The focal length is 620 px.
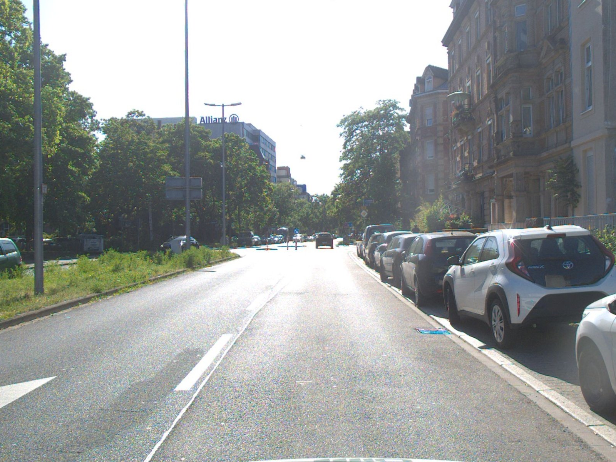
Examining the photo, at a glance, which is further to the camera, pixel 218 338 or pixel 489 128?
pixel 489 128

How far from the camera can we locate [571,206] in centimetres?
2342

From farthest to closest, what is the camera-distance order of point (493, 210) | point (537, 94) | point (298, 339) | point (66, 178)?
point (66, 178), point (493, 210), point (537, 94), point (298, 339)

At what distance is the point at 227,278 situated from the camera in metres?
21.1

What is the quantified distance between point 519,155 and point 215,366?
23272 mm

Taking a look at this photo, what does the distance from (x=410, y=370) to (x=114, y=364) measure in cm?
342

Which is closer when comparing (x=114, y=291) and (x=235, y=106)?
(x=114, y=291)

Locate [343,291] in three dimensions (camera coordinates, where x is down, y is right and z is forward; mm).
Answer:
(1545, 953, 16644)

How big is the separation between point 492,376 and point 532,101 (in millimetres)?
23369

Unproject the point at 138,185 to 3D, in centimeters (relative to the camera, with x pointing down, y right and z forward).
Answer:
(-404, -1565, 5815)

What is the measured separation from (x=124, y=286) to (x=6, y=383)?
9995mm

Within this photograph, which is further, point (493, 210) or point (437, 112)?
point (437, 112)

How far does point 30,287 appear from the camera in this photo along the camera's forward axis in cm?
1476

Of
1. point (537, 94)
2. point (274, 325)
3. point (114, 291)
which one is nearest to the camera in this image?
point (274, 325)

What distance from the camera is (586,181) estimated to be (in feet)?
73.1

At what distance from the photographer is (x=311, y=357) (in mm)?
7683

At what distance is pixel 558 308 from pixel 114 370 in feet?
17.6

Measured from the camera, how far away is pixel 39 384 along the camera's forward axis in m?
6.38

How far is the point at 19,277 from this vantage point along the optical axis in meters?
17.3

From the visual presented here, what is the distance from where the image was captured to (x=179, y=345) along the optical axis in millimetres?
8729

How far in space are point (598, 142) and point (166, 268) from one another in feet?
51.4

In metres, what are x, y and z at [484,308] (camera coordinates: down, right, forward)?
(1.06, 2.54, 8.88)

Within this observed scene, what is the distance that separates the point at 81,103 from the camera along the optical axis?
48423 millimetres
